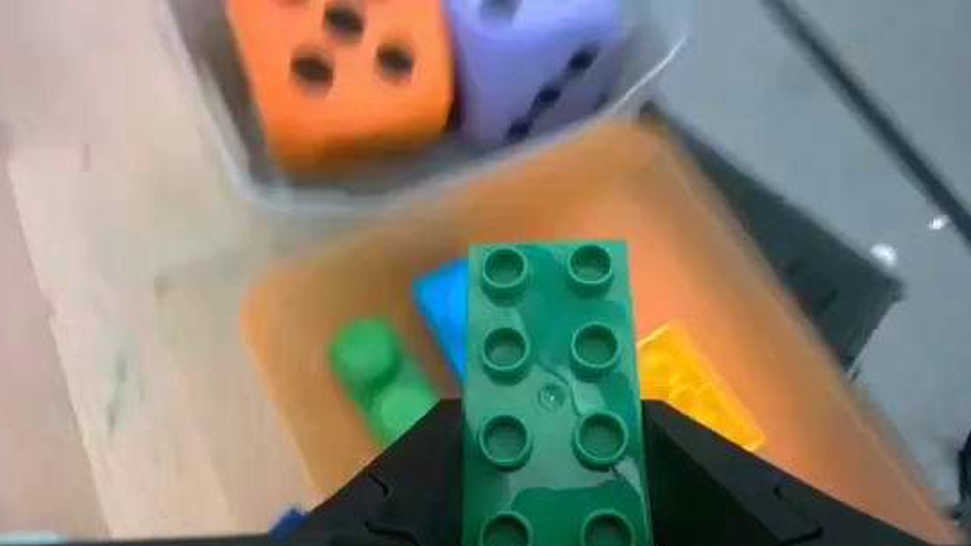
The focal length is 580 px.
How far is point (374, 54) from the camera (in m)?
0.224
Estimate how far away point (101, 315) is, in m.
0.267
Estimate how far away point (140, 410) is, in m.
0.253
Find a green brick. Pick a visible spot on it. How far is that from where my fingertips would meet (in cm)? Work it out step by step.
Where the fingertips would meet: at (556, 423), depth ≈ 10.9 cm
Green brick: at (555, 500), depth ≈ 9.2 cm
Forward = object depth - fingertip depth = 9.2 - 10.9 = -1.7 cm
Right of the fingertips ≈ -0.2 cm
Down from the fingertips ≈ 0.9 cm
Distance = √(forward² + right² + down²) = √((-1.7)² + (-0.2)² + 0.9²) = 1.9 cm
